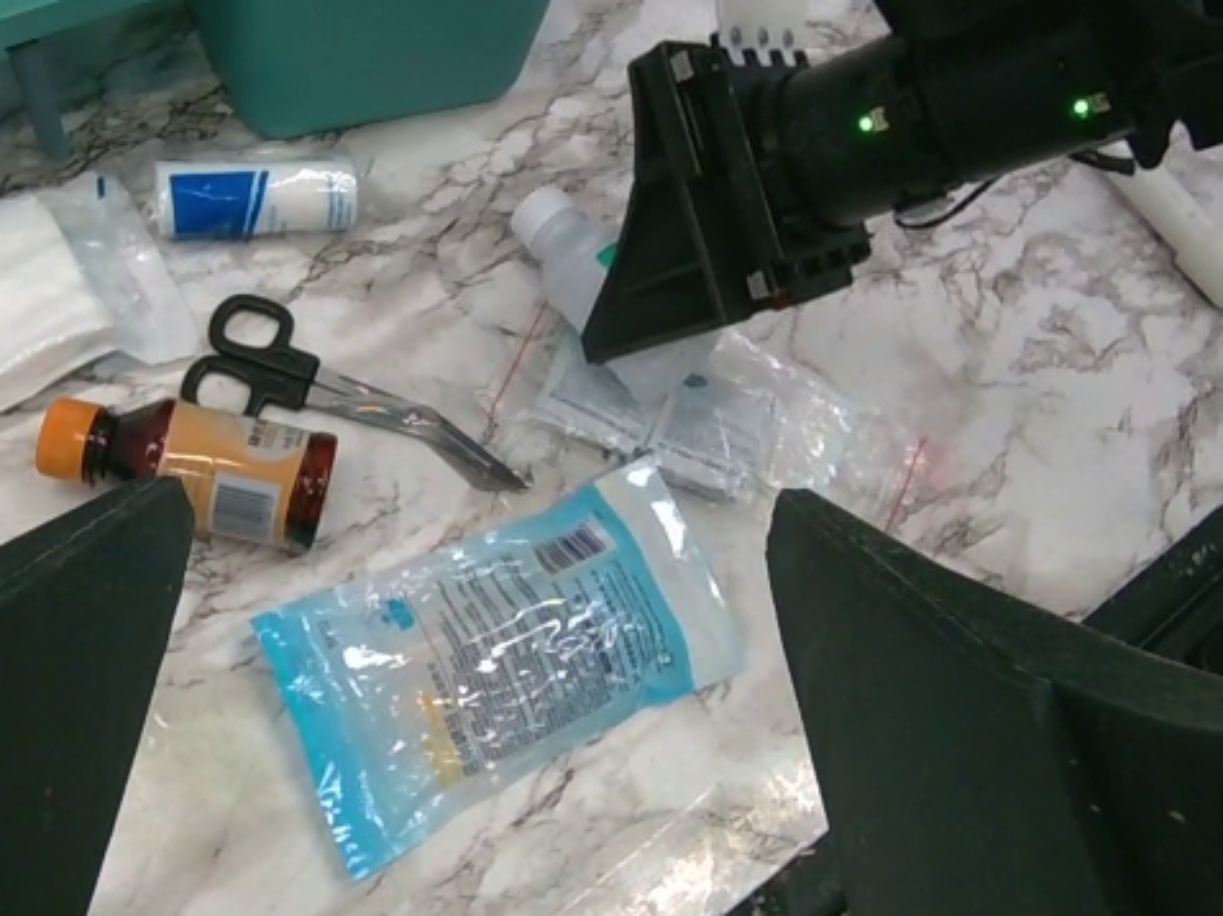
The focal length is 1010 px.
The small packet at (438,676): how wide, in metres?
0.087 metres

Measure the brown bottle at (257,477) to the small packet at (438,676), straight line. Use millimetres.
96 millimetres

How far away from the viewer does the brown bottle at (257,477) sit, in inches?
13.6 inches

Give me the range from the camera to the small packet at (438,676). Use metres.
0.359 metres

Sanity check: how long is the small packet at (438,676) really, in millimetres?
173 millimetres

